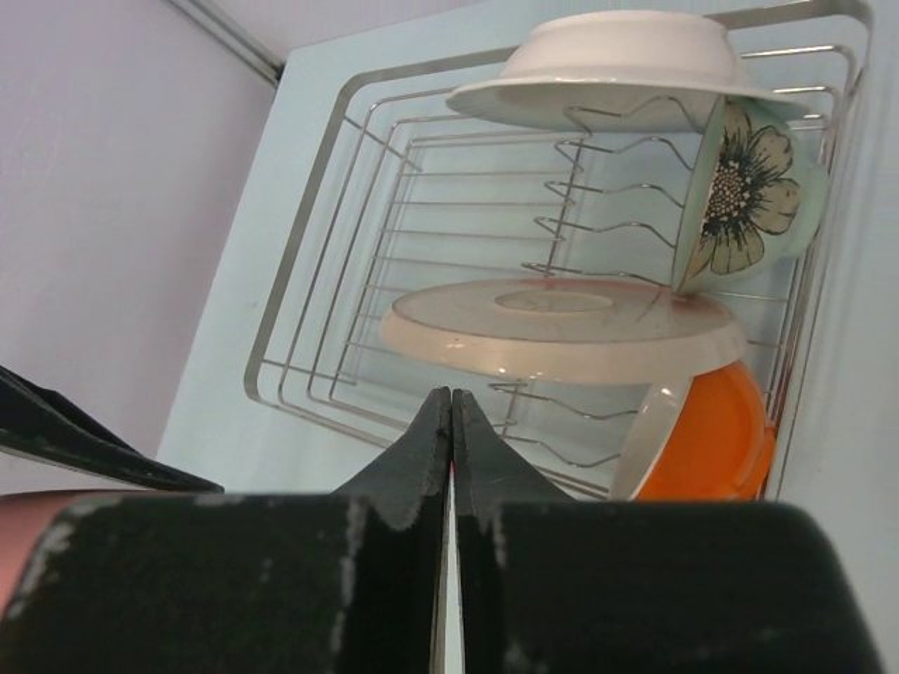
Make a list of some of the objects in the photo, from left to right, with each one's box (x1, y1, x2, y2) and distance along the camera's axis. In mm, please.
- metal dish rack: [244, 0, 871, 498]; 574 mm
- white plate: [381, 278, 746, 385]; 248 mm
- white plate: [447, 73, 808, 132]; 351 mm
- white bowl: [448, 11, 806, 131]; 249 mm
- orange bowl: [636, 361, 775, 500]; 251 mm
- green floral mug: [671, 97, 829, 295]; 265 mm

